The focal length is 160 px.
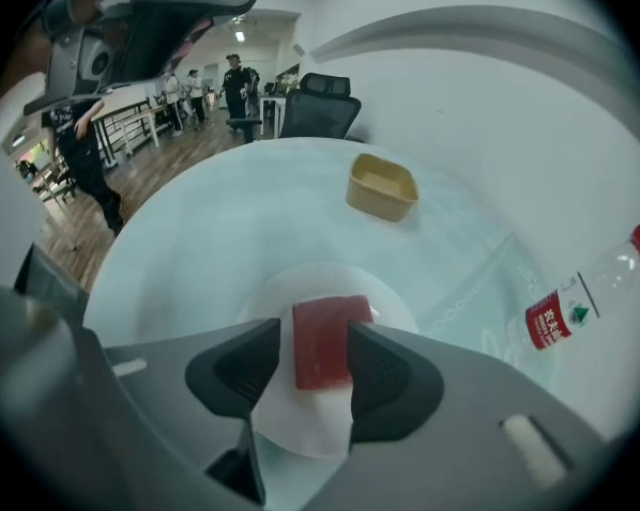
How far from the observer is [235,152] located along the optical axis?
0.320 metres

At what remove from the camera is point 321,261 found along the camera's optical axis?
17.7 centimetres

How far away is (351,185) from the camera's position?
22.3cm

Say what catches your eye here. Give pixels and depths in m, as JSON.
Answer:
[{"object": "small white plate", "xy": [255, 303], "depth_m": 0.134}]

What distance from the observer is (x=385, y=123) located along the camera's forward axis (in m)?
0.842

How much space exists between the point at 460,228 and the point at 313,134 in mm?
1086

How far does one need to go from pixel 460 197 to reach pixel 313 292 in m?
0.554

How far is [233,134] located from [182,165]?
1371mm

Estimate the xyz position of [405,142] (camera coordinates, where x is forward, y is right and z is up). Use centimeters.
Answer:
(76.0, 50.5, 65.4)

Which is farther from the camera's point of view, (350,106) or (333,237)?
(350,106)

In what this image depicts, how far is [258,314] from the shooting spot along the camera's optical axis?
0.431 feet

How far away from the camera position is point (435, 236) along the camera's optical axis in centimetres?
24.0

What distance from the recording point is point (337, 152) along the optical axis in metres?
0.406

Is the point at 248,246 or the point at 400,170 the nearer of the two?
the point at 248,246

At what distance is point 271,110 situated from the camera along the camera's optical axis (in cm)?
239.1

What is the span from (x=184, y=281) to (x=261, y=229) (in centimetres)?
10.5

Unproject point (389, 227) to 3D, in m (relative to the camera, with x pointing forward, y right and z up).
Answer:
(0.233, 0.105, 0.042)

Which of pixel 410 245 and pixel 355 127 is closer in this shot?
pixel 410 245
